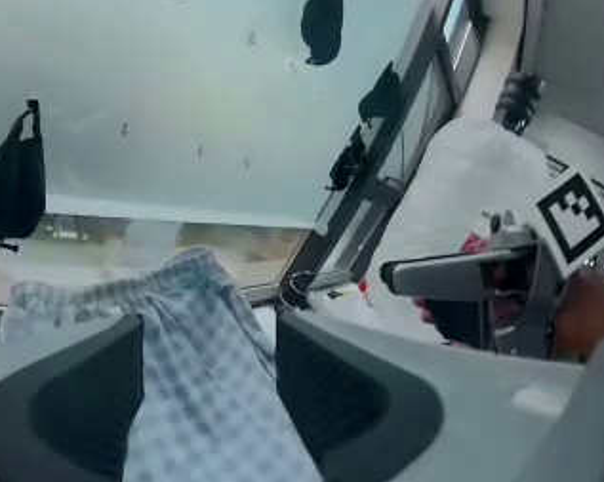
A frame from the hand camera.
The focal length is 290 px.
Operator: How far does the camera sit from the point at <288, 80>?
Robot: About 2.4 feet.
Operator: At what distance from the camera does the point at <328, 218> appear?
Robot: About 4.5 feet.
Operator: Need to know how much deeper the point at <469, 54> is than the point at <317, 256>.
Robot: About 1.2 feet.
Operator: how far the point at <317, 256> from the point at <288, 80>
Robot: About 2.8 feet.
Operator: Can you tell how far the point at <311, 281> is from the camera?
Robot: About 4.5 feet.
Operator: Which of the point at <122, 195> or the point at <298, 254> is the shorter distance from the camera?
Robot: The point at <122, 195>.
